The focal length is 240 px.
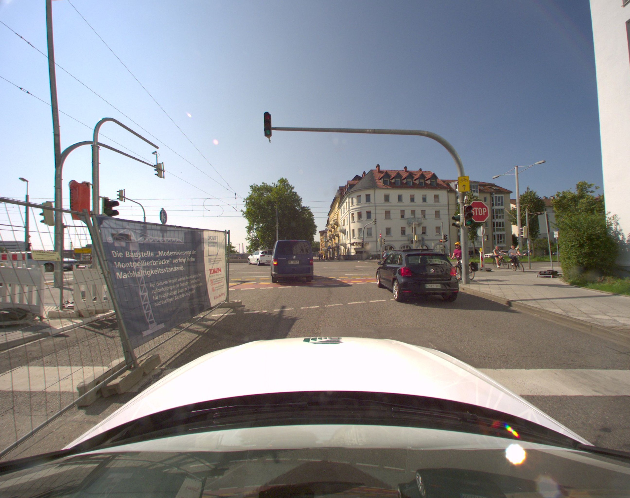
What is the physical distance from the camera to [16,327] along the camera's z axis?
442 cm

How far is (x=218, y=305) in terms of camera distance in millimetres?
6089

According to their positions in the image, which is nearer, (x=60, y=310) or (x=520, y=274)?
(x=60, y=310)

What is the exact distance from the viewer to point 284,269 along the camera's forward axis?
9.88m

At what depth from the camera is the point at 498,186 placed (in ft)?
176

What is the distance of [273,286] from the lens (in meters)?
9.45

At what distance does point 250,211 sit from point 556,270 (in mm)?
41816

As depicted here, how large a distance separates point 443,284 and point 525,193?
1710 inches

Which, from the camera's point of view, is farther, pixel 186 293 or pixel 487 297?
pixel 487 297

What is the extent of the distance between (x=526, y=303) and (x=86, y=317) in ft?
33.4

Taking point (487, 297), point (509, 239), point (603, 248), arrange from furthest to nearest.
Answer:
point (509, 239), point (603, 248), point (487, 297)

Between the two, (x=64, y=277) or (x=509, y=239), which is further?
(x=509, y=239)

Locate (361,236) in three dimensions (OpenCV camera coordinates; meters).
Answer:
(8.70, -2.26, 48.73)

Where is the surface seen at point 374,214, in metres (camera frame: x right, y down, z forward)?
(11.14, -6.56, 47.63)

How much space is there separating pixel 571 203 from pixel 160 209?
26682 mm

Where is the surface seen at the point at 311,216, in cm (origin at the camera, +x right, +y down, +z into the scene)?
(-183, -735, 5707)

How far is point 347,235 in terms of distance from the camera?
180 feet

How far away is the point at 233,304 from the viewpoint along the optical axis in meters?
6.16

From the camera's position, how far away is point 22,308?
15.6 feet

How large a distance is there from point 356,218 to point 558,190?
1291 inches

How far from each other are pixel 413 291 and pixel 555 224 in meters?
8.44

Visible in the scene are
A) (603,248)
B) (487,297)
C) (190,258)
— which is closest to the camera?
(190,258)

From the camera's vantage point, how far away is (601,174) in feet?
28.3
